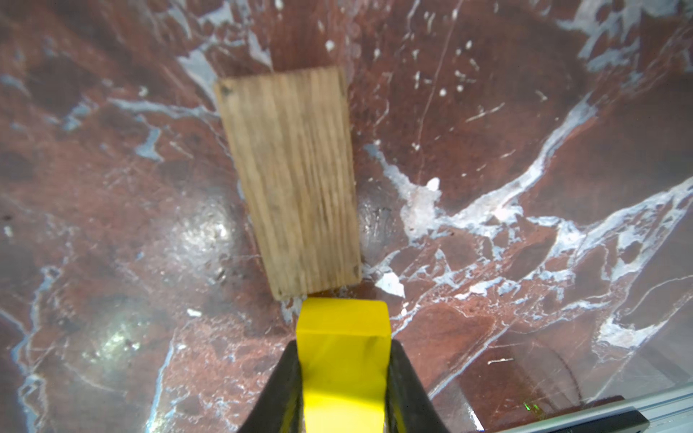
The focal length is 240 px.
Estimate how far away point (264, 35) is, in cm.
6.2
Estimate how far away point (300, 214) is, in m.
0.069
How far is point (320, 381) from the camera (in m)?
0.083
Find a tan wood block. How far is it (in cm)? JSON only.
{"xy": [292, 180], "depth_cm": 6.5}
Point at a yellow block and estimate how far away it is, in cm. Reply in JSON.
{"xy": [343, 386], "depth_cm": 8.3}
